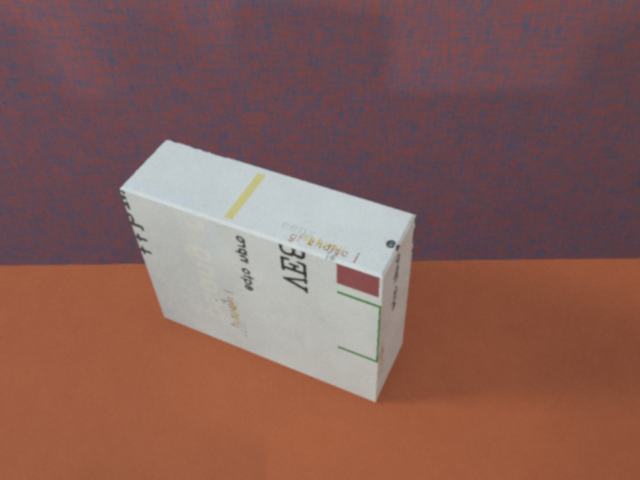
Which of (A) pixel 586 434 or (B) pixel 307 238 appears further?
(A) pixel 586 434

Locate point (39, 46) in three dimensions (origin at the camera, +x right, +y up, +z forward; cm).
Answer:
(-20.5, 14.1, 48.8)

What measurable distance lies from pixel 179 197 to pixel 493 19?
34.5cm

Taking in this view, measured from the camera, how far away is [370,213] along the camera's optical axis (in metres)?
0.192

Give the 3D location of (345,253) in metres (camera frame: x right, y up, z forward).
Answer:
(0.007, -0.004, 0.182)

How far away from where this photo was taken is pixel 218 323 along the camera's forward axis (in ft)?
0.776

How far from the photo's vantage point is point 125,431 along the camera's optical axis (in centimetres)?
22.3

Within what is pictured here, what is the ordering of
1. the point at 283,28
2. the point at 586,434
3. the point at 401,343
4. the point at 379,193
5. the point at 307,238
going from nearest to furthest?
the point at 307,238
the point at 586,434
the point at 401,343
the point at 283,28
the point at 379,193

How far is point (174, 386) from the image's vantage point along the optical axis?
234 mm

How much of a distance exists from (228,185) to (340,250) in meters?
0.043

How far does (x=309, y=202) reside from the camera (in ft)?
0.642

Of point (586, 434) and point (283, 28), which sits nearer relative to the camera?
point (586, 434)

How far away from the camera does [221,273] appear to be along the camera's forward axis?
8.33 inches

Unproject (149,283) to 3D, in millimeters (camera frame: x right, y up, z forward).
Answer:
(-68, -17, 265)

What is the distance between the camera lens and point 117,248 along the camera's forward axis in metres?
0.654

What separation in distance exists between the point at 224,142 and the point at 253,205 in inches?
14.54

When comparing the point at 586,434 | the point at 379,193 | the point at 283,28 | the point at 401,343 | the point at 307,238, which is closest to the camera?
the point at 307,238

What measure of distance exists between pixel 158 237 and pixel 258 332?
4.7 cm

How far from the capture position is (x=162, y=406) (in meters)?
0.228

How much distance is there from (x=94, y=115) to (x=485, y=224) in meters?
0.356

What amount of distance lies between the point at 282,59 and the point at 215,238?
32.3 cm

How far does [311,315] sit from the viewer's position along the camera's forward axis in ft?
0.674
